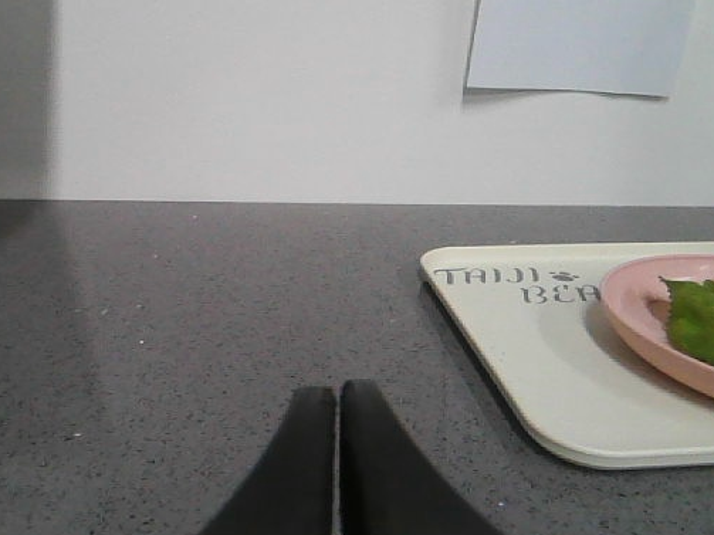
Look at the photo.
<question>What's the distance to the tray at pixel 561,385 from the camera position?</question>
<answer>About 0.385 metres.</answer>
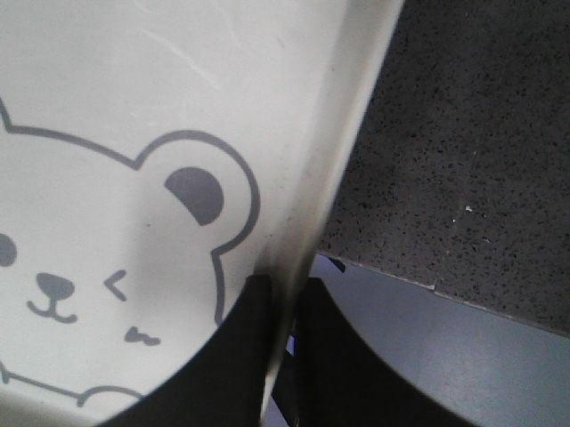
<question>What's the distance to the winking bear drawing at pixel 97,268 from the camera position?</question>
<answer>About 0.132 metres.</answer>
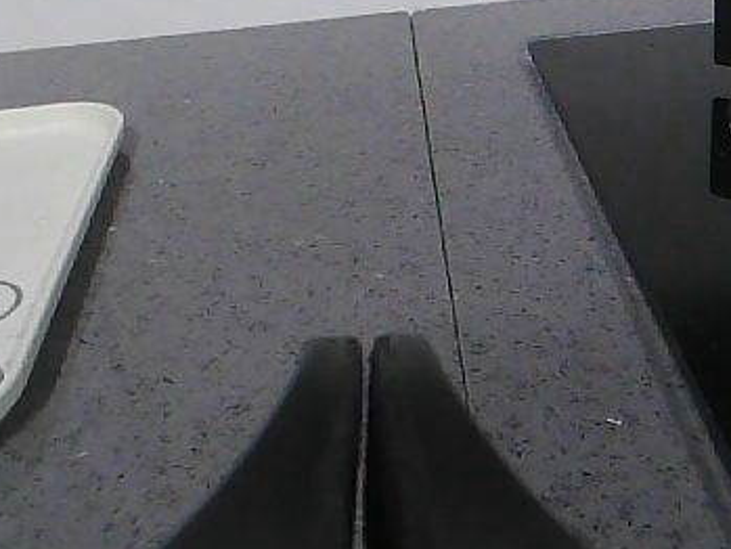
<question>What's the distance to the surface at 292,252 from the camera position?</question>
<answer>About 0.407 metres.</answer>
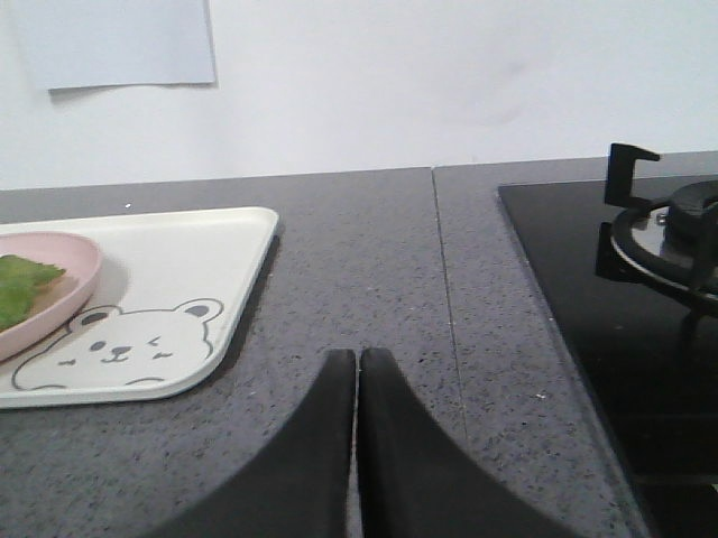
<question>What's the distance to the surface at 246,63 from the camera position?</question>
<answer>About 0.642 metres.</answer>
